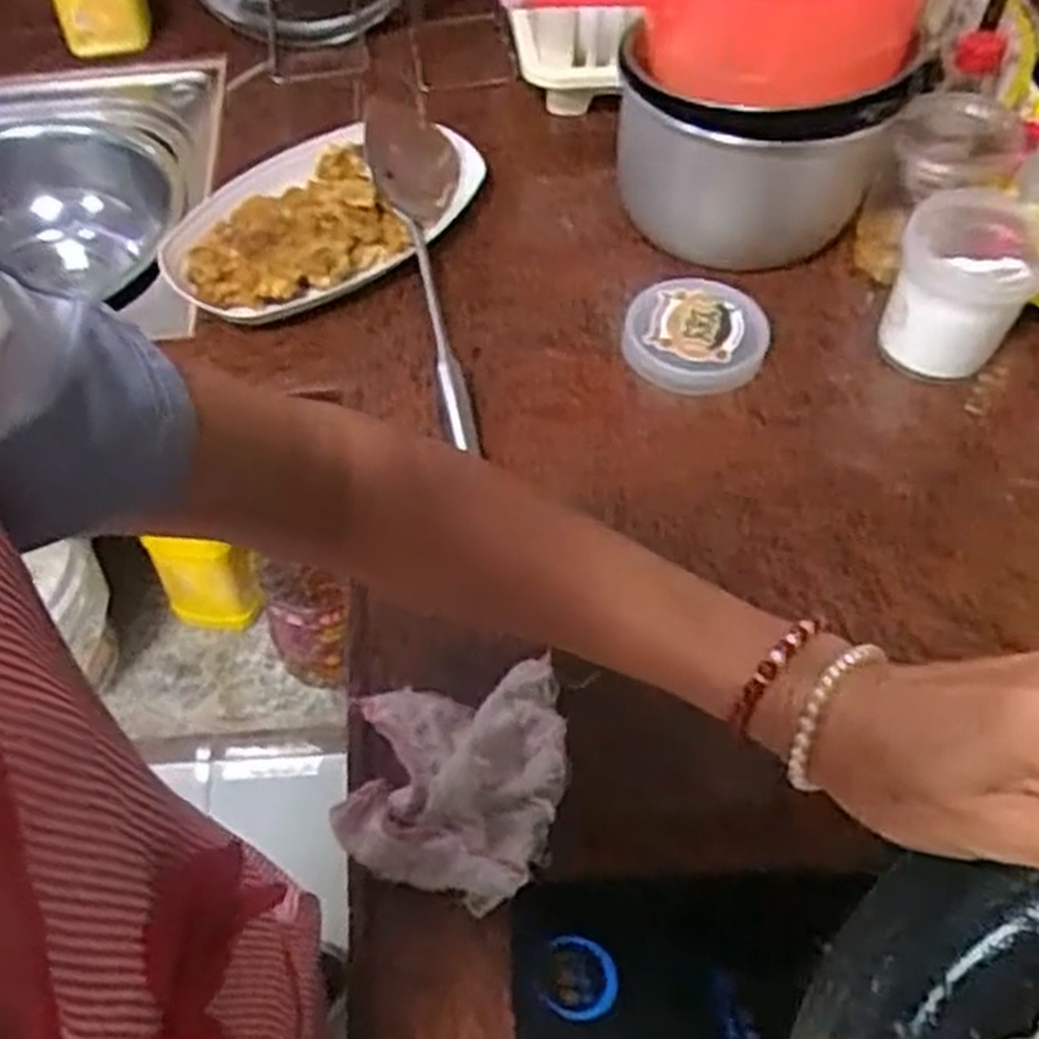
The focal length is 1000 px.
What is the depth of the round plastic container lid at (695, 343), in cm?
75.6
